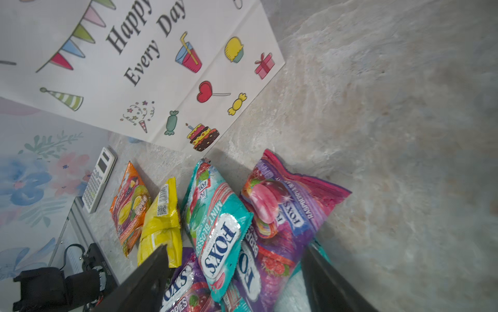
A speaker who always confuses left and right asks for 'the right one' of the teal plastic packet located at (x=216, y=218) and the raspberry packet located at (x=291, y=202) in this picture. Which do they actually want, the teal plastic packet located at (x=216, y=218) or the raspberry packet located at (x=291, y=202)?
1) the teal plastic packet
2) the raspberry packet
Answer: 1) the teal plastic packet
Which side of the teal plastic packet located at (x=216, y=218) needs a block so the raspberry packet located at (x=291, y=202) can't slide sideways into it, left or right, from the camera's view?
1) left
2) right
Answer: 2) right
